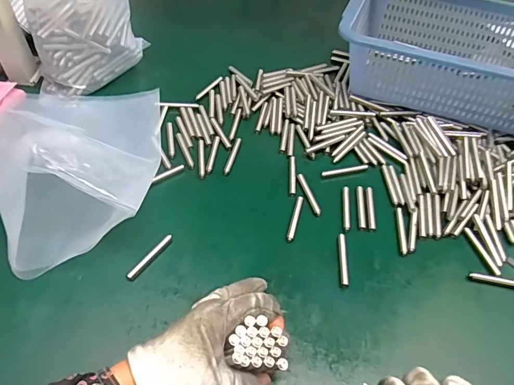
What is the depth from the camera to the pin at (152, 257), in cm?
40.5
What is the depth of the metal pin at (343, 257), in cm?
41.2
